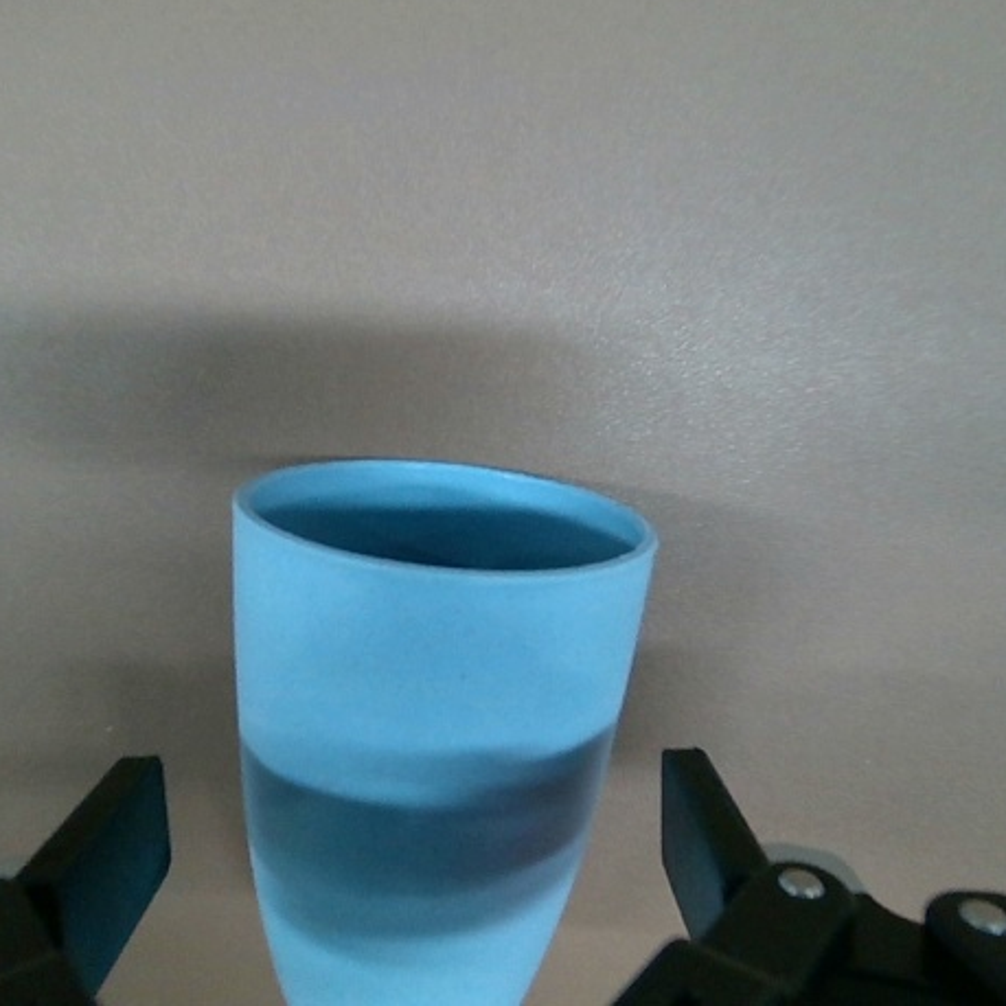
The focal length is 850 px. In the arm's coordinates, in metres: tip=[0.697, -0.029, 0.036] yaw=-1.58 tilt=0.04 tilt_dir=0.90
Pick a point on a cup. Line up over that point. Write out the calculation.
Cup: at (437, 722)
Spot straight below the gripper: (418, 792)
Gap right in the picture ≈ 0.005 m
Gap up in the picture ≈ 0.023 m
Picture right, in the arm's axes = (cos(yaw), sin(yaw)) = (cos(-1.58), sin(-1.58)) = (-0.009, -1.000)
Picture up, in the arm's axes = (-sin(yaw), cos(yaw)) = (1.000, -0.009)
Move = gap right × picture right + gap up × picture up = 0.005 × (-0.009, -1.000) + 0.023 × (1.000, -0.009) = (0.023, -0.005) m
Goal = tip + move = (0.697, -0.029) + (0.023, -0.005) = (0.720, -0.034) m
Length of the move = √(0.023² + (-0.005)²) = 0.024 m
Lined up before the move (within 0.02 m)? 0.024 ≥ 0.02, so no
